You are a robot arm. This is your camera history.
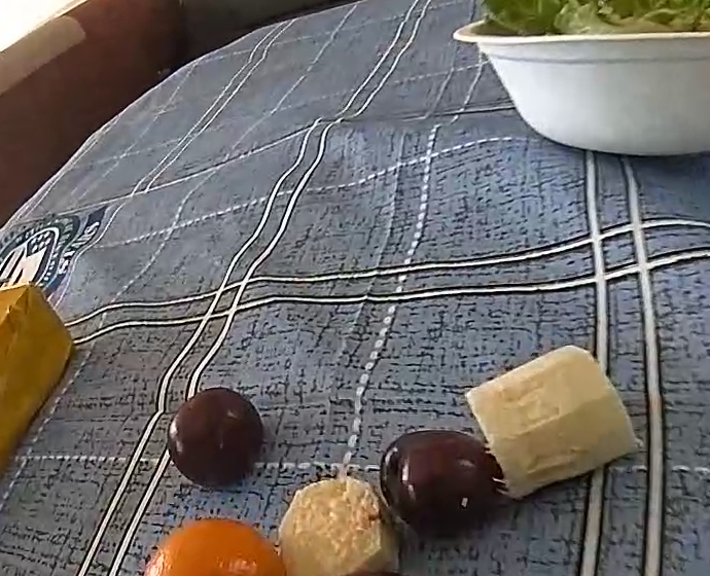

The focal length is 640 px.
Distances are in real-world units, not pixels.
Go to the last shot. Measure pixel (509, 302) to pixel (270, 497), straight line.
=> 3.8 in
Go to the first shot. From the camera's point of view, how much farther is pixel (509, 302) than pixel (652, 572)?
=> 3.4 in
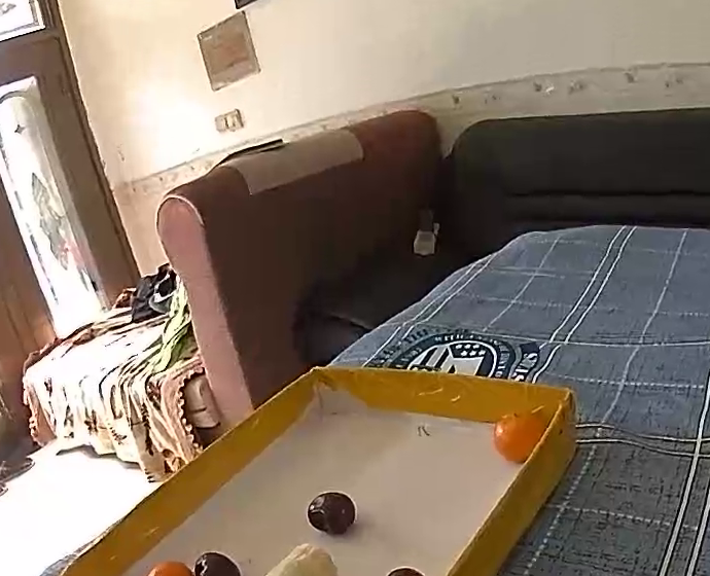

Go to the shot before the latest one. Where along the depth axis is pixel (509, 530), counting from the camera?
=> 5.4 in
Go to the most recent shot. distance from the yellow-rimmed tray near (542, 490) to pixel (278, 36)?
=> 95.2 in
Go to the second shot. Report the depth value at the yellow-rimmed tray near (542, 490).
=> 13.5 in
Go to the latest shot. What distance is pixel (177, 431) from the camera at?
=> 72.4 in
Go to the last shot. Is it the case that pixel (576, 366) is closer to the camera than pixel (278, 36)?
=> Yes
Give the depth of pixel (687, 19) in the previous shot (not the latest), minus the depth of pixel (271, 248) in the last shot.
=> -54.6 in
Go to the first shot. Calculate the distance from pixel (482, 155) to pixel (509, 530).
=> 6.6 in
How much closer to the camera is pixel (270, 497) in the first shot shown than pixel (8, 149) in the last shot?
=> 109.3 in
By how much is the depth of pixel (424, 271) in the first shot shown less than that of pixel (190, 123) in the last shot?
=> 105.7 in
